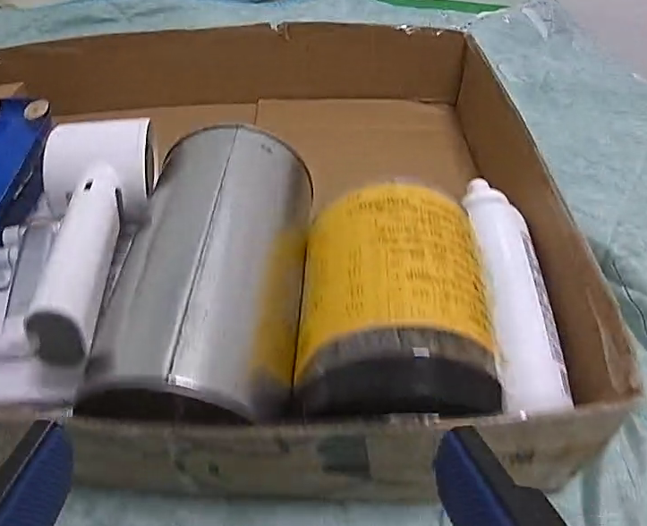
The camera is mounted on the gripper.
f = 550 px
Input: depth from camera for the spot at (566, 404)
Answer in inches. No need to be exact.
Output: About 8 in
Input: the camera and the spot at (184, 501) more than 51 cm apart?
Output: No
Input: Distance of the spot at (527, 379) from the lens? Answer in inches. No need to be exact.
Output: About 9 in
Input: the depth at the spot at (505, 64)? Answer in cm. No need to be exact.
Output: About 60 cm
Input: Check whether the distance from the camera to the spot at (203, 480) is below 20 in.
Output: Yes
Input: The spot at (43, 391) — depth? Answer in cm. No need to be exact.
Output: About 20 cm
